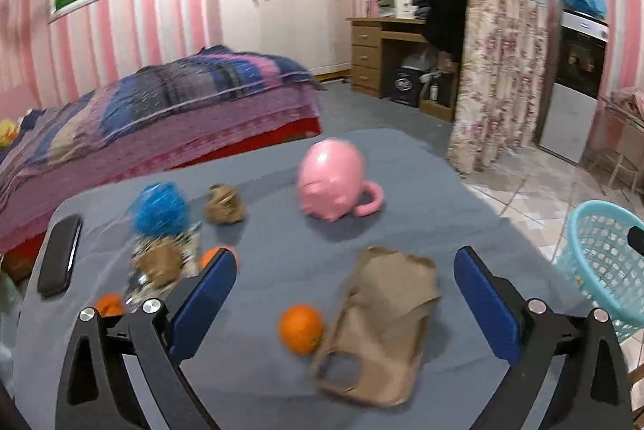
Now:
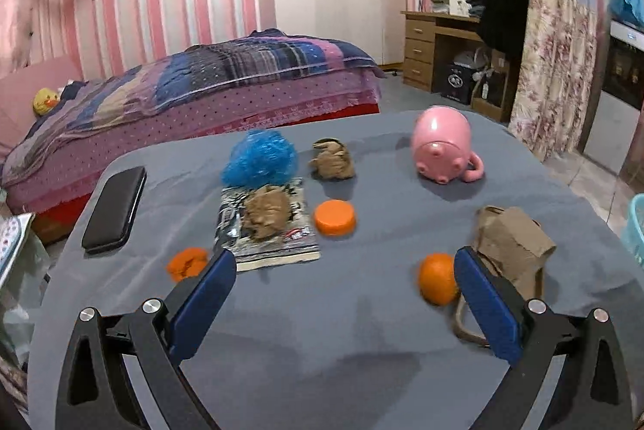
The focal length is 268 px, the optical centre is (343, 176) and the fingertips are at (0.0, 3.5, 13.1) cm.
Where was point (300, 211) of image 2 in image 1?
[191, 259]
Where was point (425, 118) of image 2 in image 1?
[311, 155]
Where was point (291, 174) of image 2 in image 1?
[186, 222]
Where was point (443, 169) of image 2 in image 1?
[328, 208]
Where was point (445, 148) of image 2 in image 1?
[325, 188]
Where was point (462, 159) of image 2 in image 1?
[345, 197]
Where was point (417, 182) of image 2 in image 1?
[304, 221]
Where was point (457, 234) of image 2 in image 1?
[332, 280]
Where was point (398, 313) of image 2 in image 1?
[259, 362]
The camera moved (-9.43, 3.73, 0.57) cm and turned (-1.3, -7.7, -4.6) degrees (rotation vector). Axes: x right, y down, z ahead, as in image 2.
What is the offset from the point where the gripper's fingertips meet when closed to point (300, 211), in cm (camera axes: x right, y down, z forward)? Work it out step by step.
In image 1: (191, 259)
Lens distortion: too large to triangulate
Depth by eye ≈ 26.0 cm
Right of the camera = (x - centre x) * depth / focal length = (300 - 343) * 26.0 / 268 = -4.2 cm
Down from the camera = (y - centre y) * depth / focal length = (211 - 176) * 26.0 / 268 = 3.4 cm
Offset = (right, down, depth) - fingertips = (-4.2, 3.4, 26.0) - (0.0, 3.5, 13.1) = (-4.2, -0.1, 12.9) cm
If I closed now, would that point be between the fingertips? no
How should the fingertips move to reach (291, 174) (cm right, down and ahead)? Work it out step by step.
In image 1: (186, 222)
Lens distortion: too large to triangulate
Depth by eye ≈ 28.6 cm
Right of the camera = (x - centre x) * depth / focal length = (291 - 343) * 28.6 / 268 = -5.5 cm
Down from the camera = (y - centre y) * depth / focal length = (174 - 176) * 28.6 / 268 = -0.2 cm
Offset = (right, down, depth) - fingertips = (-5.5, -0.2, 28.6) - (0.0, 3.5, 13.1) = (-5.5, -3.7, 15.5) cm
If I closed now, would that point be between the fingertips? no
